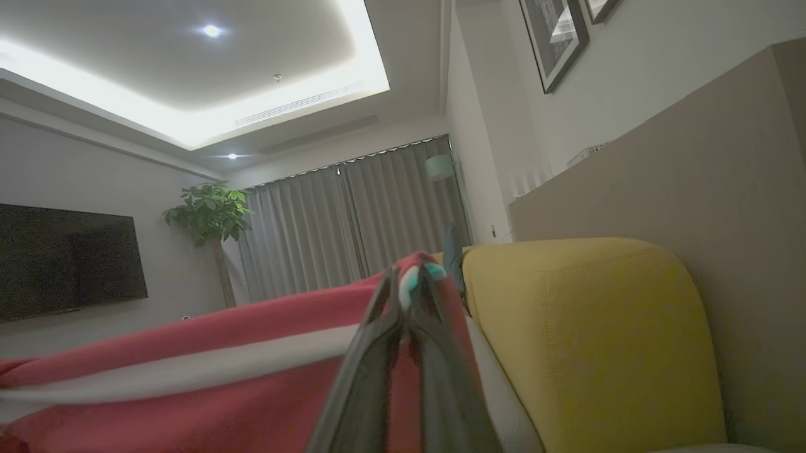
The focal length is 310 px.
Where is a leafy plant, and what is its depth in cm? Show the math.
Location: (211, 212)
Edges: (203, 183), (212, 238)
Size in the image = sqrt((212 - 203)^2 + (238 - 183)^2) = 56 px
Real size ≈ 59.1 cm
Depth = focal length * real size / size in the image = 310 * 59.1 / 56 = 327.2 cm
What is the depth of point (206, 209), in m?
3.216
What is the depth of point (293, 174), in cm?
402.0
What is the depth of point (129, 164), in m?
2.818
